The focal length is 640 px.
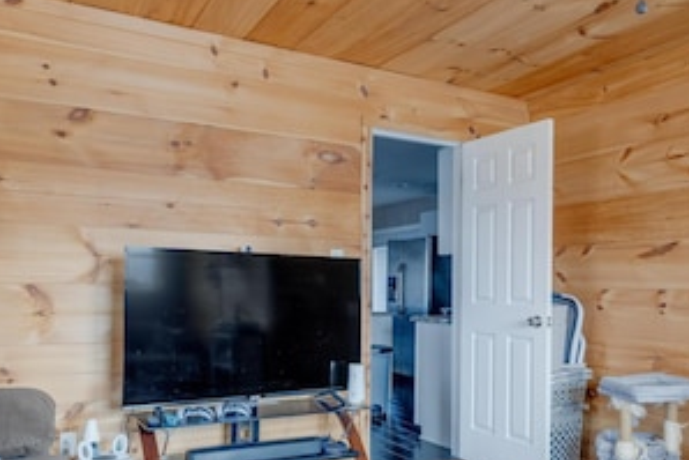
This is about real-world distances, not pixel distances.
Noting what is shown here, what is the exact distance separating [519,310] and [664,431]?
3.16ft

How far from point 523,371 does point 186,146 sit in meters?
2.18

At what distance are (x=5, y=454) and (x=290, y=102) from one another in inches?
85.8

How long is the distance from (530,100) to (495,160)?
0.72m

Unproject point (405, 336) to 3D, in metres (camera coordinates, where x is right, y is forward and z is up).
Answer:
(0.61, 6.14, -1.06)

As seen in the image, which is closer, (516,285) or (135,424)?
(135,424)

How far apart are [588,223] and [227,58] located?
230 cm

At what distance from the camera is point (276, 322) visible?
3051 millimetres

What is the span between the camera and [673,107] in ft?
11.2

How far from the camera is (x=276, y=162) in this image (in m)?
3.50

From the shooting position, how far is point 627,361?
352 centimetres

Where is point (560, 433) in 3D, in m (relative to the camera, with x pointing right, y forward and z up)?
(1.24, 3.51, -1.17)

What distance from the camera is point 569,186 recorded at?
4.02 meters

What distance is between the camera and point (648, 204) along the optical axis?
11.5ft

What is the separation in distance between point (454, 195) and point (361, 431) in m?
1.71

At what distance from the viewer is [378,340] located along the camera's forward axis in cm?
677

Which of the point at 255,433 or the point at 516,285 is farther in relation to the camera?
the point at 516,285

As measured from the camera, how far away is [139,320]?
277cm

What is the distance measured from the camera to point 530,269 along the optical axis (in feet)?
11.6

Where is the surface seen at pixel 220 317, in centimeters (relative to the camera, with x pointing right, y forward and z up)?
(-56, 292, -41)
